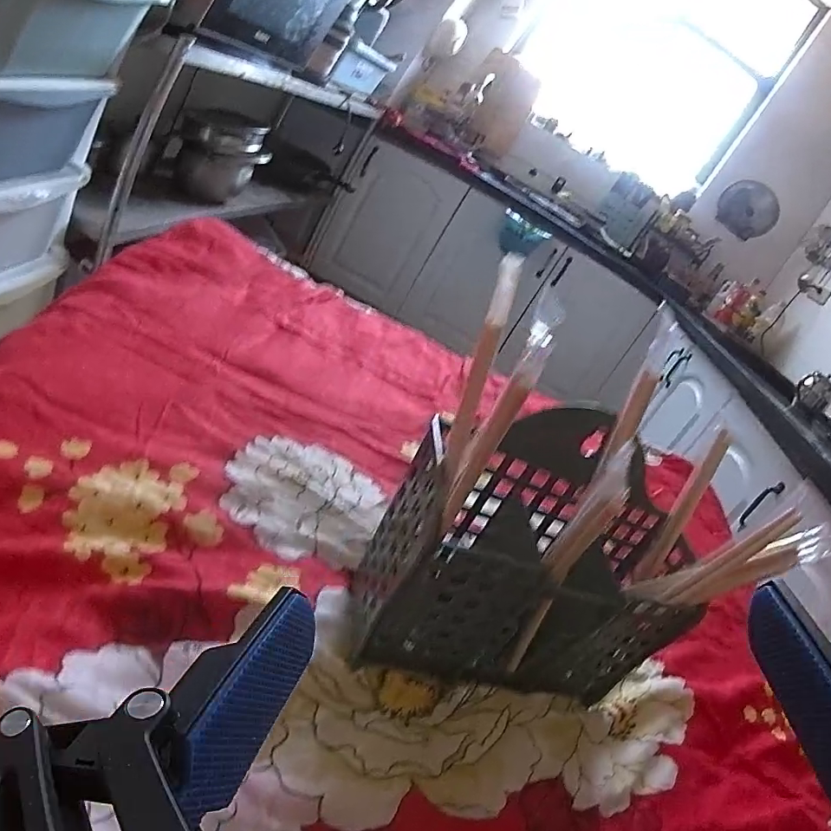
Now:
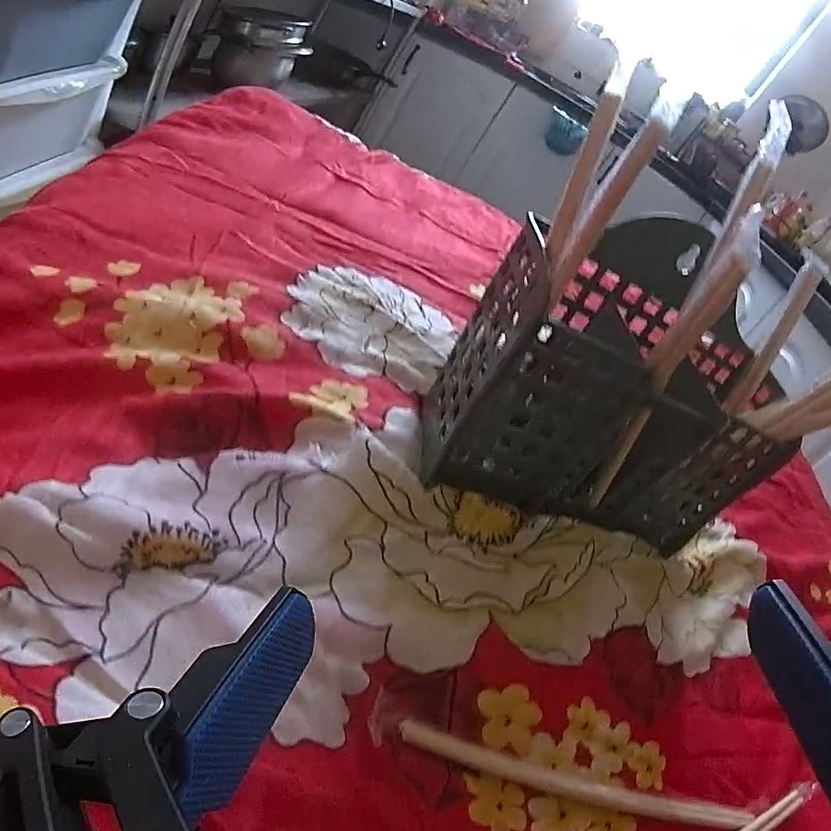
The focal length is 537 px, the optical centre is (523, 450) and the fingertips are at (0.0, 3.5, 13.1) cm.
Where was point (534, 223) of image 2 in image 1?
[436, 429]
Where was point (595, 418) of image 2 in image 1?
[500, 609]
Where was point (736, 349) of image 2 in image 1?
[650, 512]
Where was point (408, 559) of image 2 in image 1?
[338, 735]
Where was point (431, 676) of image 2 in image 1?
out of view
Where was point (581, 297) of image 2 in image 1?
[488, 489]
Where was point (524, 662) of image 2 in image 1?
[443, 819]
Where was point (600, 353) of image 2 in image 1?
[496, 561]
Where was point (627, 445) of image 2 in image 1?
[535, 626]
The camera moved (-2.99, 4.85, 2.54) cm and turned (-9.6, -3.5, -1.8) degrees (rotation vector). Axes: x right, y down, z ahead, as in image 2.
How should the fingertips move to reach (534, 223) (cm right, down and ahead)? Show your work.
Same point in image 1: (436, 429)
Lens distortion: too large to triangulate
Estimated depth: about 22.6 cm
Right of the camera: about 0.5 cm
Down from the camera: about -10.2 cm
From the fingertips = (right, down, depth) - fingertips = (0.5, -10.2, 22.6) - (0.0, 3.5, 13.1) = (0.5, -13.7, 9.5) cm
Would closing now pinch that exact spot? no
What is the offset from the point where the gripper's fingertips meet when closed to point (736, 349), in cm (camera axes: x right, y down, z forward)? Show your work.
Same point in image 1: (650, 512)
Lens distortion: too large to triangulate
Estimated depth: about 30.5 cm
Right of the camera: about 13.0 cm
Down from the camera: about -6.2 cm
From the fingertips = (right, down, depth) - fingertips = (13.0, -6.2, 30.5) - (0.0, 3.5, 13.1) = (13.0, -9.7, 17.4) cm
Would closing now pinch that exact spot? no
